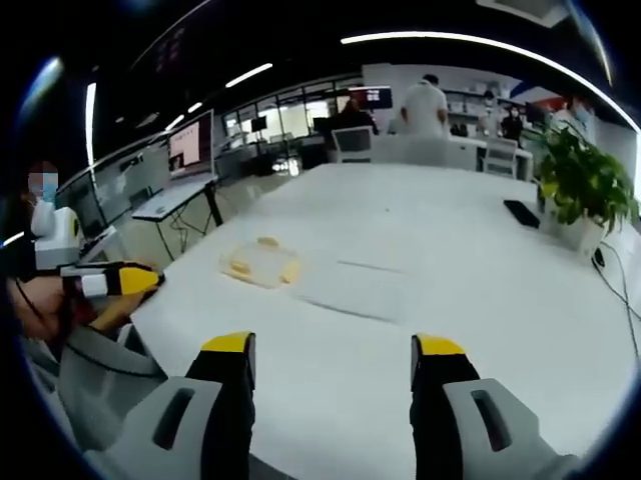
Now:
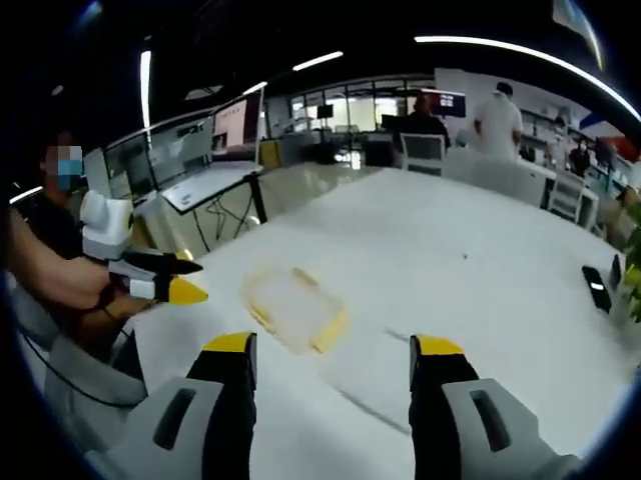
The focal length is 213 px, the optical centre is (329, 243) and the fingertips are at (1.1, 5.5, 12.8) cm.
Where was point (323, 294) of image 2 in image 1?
[283, 251]
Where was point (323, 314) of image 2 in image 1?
[286, 261]
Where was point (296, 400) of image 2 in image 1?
[277, 315]
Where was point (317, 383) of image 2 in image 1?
[291, 301]
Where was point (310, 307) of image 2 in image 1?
[275, 259]
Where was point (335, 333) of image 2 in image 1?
[298, 270]
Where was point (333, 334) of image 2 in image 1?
[297, 271]
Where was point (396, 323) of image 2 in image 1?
[344, 256]
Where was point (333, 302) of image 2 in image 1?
[292, 254]
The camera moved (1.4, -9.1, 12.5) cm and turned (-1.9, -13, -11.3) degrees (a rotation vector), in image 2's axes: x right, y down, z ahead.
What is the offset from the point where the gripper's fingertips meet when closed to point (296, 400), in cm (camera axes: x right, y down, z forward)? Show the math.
Same point in image 1: (277, 315)
Lens distortion: too large to triangulate
Depth by eye ≈ 19.2 cm
Right of the camera ≈ -3.7 cm
Down from the camera ≈ 18.0 cm
Offset = (right, down, depth) - fingertips = (-3.7, 18.0, 19.2) - (1.1, 5.5, 12.8) = (-4.8, 12.5, 6.4) cm
If I closed now, would that point be between the fingertips? no
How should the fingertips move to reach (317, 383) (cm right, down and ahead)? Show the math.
Same point in image 1: (291, 301)
Lens distortion: too large to triangulate
Depth by eye ≈ 21.1 cm
Right of the camera ≈ -1.3 cm
Down from the camera ≈ 16.6 cm
Offset = (right, down, depth) - fingertips = (-1.3, 16.6, 21.1) - (1.1, 5.5, 12.8) = (-2.4, 11.1, 8.3) cm
If I closed now, would that point be between the fingertips? no
